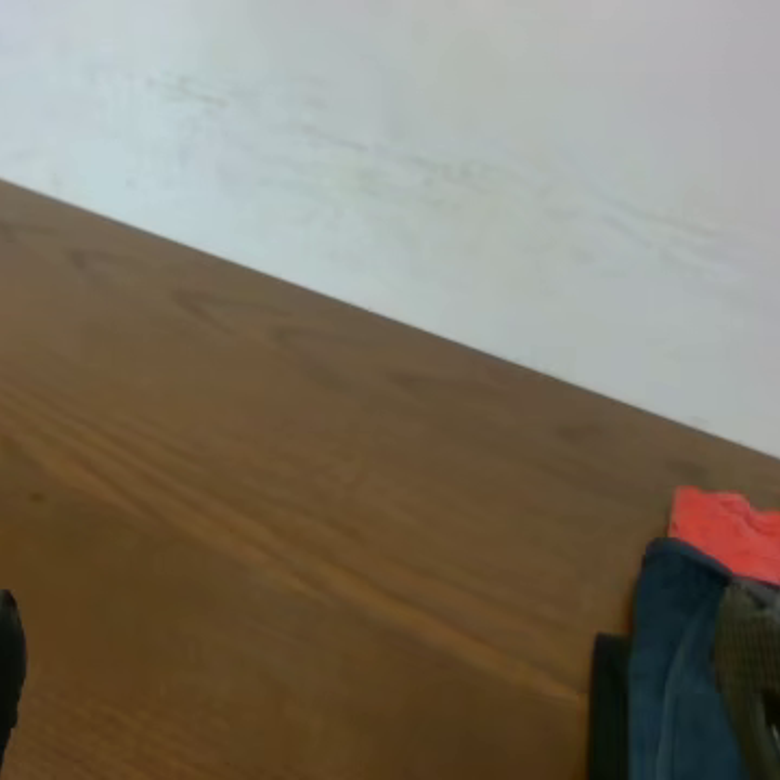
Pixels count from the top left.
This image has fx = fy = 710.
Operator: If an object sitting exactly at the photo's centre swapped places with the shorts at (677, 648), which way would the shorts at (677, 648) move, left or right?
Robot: left
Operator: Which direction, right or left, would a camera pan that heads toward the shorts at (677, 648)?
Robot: right
